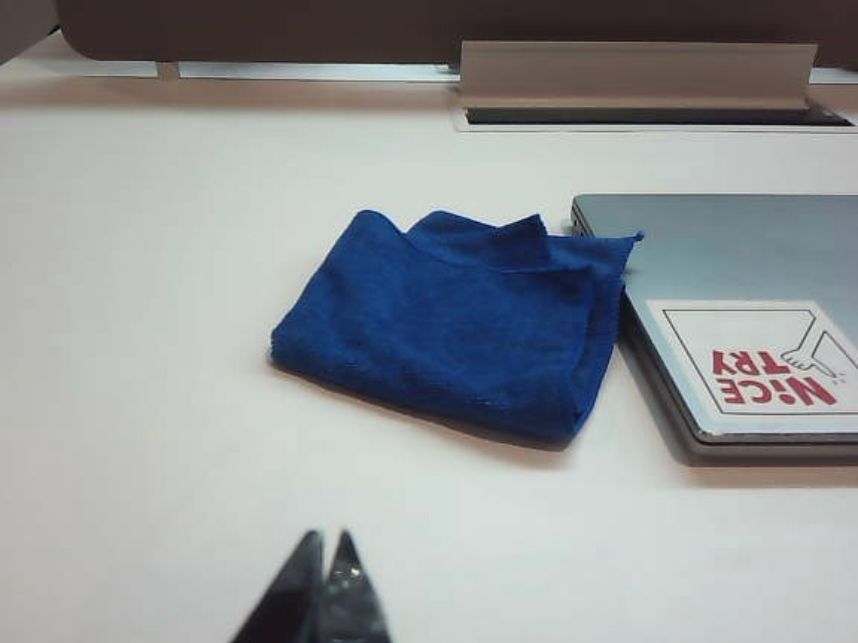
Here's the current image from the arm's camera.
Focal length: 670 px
How far laterally do the gripper fingers have to travel to be aligned with the laptop in cm? Digits only. Positive means right. 19.1
if the hand moves 10 cm straight ahead, does it still fall short of the laptop
Yes or no? yes
